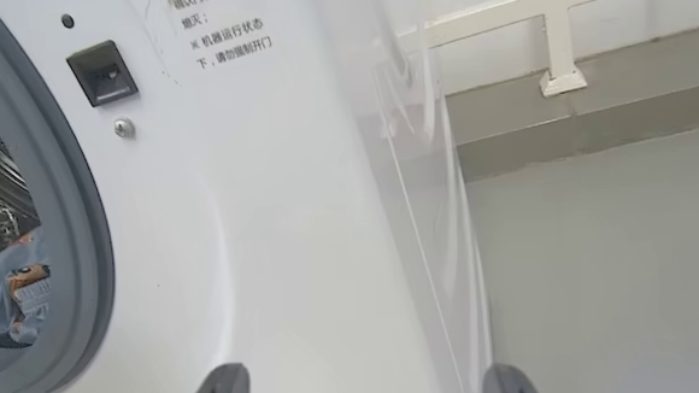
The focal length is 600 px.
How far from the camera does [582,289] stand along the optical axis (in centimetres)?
68.2

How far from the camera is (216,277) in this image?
272mm

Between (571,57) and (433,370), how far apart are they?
0.821 meters

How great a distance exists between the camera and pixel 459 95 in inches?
42.04

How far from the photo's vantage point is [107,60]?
23.9cm

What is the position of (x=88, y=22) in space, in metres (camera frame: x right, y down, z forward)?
(-0.098, -0.065, 0.234)

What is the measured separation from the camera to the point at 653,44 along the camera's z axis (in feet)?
3.309

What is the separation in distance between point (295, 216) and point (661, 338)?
0.505 metres

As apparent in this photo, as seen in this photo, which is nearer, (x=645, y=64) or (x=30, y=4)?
(x=30, y=4)

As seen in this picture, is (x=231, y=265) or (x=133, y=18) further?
(x=231, y=265)

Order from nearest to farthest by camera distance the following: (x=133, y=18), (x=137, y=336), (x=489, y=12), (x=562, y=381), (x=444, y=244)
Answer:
(x=133, y=18), (x=137, y=336), (x=444, y=244), (x=562, y=381), (x=489, y=12)

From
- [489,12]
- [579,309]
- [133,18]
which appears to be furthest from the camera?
[489,12]

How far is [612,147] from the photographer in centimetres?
90.6

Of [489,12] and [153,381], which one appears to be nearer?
[153,381]

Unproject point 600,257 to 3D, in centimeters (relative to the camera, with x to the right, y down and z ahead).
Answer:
(30.9, 7.5, 71.9)

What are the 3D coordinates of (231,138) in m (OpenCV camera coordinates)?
(-0.044, -0.021, 0.228)

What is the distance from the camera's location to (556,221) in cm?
80.2

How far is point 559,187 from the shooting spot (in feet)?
2.841

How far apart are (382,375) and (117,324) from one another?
14.7cm

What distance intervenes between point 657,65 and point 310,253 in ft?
2.889

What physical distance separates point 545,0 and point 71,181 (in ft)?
2.711

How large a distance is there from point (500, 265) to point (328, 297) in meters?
0.546

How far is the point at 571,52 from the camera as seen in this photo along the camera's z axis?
3.178 ft
